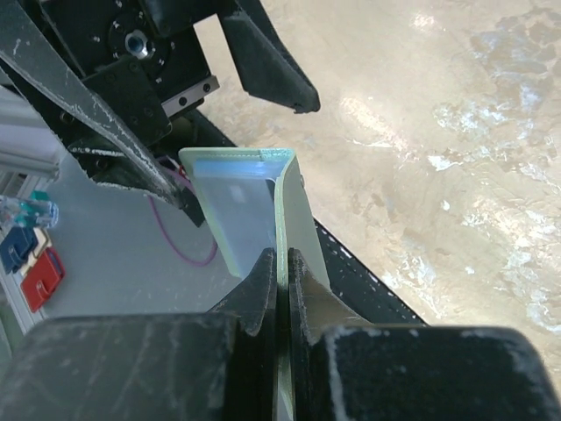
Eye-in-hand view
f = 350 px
**Less than 7 inches between the lens and pixel (540, 305)?**
No

**Between pixel (485, 72) and pixel (174, 164), which is further from where the shot was taken?**
Pixel (174, 164)

**Taking depth into account, what's the distance between pixel (174, 164) and pixel (53, 58), in inches?**
14.3 inches

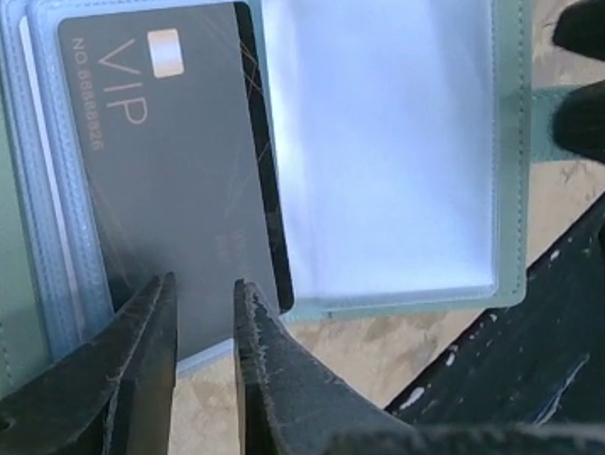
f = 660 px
**Less than 10 inches between the lens and pixel (46, 352)?**
Yes

**Between pixel (423, 215) and pixel (600, 200), which is further from where the shot was taken?**
Pixel (600, 200)

**Taking depth into account, what's the distance between pixel (423, 215) and pixel (404, 142), in inches?**
0.8 inches

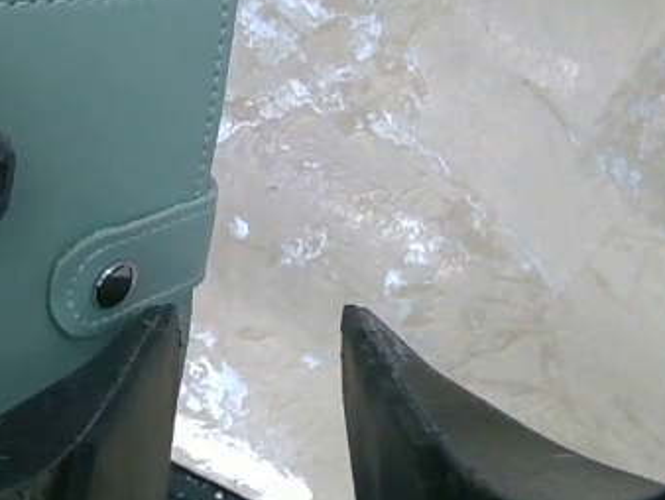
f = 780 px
**Less than 8 inches between the lens and pixel (201, 424)?**
No

**Between pixel (69, 402) and pixel (471, 146), which is further from where the shot was taken?**
Pixel (471, 146)

**Taking depth into account, what's the distance between pixel (201, 424) and pixel (398, 77), in inches?**
7.2 inches

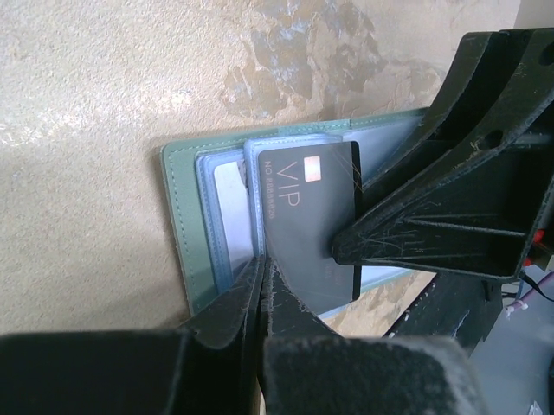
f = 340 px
**Less than 20 inches between the lens and pixel (386, 76)?**
Yes

**Between pixel (467, 118) and pixel (189, 226), which is further from where the shot was taken?**
Pixel (467, 118)

**Taking depth into account, what's the distance between pixel (249, 28) and pixel (189, 226), in inches?**
3.7 inches

